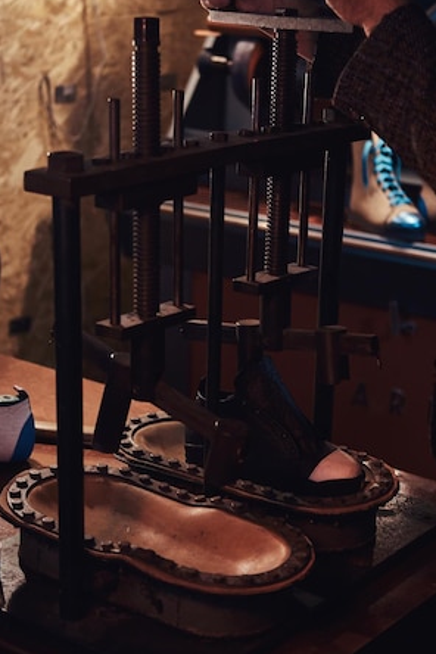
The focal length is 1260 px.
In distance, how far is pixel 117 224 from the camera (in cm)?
129

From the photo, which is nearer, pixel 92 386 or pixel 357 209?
pixel 92 386

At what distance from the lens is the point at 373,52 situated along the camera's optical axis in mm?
1253

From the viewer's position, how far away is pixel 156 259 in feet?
4.39

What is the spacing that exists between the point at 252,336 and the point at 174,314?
164 millimetres

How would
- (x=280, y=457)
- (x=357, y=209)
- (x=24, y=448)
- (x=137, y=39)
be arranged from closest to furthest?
(x=137, y=39) < (x=280, y=457) < (x=24, y=448) < (x=357, y=209)

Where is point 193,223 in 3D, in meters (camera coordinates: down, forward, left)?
(-0.28, 3.38, 0.07)

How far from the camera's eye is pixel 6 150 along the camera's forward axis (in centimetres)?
394

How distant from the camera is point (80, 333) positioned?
1.28 m

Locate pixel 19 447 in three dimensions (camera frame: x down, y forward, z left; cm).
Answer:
(17, 179, 28)

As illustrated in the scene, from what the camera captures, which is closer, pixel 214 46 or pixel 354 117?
pixel 354 117

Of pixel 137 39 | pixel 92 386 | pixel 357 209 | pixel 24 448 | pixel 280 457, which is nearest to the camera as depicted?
pixel 137 39

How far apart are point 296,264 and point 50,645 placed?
55 cm

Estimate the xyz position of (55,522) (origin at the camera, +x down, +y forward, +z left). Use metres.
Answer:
(0.22, 1.40, 0.18)

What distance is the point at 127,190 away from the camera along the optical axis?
4.12 feet

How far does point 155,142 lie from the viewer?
4.25ft

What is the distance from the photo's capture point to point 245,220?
338cm

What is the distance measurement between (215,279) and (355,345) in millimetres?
178

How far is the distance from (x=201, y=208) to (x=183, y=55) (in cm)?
127

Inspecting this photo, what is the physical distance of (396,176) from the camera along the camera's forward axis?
3377 millimetres

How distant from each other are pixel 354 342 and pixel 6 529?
0.51 meters

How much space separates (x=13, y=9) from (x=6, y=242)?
74cm
